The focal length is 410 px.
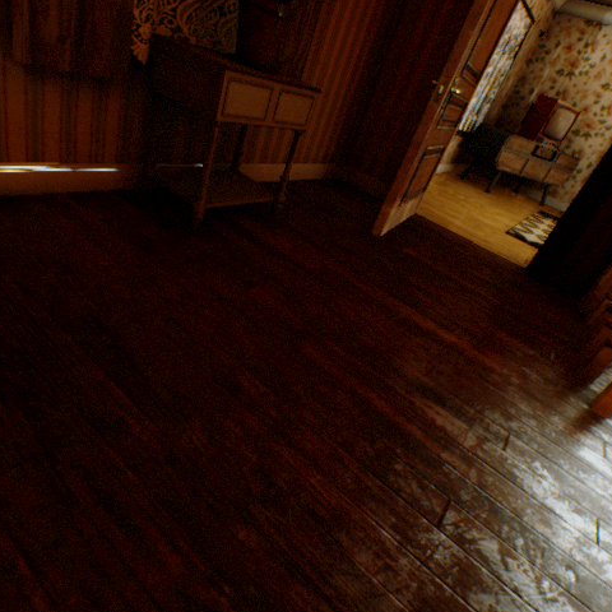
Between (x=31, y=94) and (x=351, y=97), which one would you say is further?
(x=351, y=97)

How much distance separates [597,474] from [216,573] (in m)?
1.59

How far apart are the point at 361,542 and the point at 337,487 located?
0.53 feet

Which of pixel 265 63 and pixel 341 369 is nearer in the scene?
pixel 341 369

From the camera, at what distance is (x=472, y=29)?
8.50 ft

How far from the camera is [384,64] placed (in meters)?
3.98

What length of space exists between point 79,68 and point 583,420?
9.57 ft

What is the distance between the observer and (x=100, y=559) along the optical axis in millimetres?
883

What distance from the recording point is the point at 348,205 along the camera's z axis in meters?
3.78

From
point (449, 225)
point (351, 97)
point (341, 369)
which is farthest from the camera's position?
point (449, 225)

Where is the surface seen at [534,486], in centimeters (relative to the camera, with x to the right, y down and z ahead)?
(84, 66, 153)

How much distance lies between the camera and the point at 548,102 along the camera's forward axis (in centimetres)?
672

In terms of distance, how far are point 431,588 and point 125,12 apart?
2.53 meters

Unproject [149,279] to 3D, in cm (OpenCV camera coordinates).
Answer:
(-70, -12, 180)

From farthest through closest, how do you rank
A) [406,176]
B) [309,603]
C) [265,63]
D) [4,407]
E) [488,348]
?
1. [406,176]
2. [488,348]
3. [265,63]
4. [4,407]
5. [309,603]

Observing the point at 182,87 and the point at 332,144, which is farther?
the point at 332,144

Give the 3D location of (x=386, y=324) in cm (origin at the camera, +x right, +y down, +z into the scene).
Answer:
(42, 10, 217)

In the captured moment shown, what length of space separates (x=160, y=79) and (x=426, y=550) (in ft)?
7.76

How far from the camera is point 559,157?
7301 millimetres

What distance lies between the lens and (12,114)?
5.98 feet

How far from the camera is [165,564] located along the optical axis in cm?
92

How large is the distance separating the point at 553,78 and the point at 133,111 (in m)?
8.53

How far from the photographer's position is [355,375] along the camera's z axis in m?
1.72
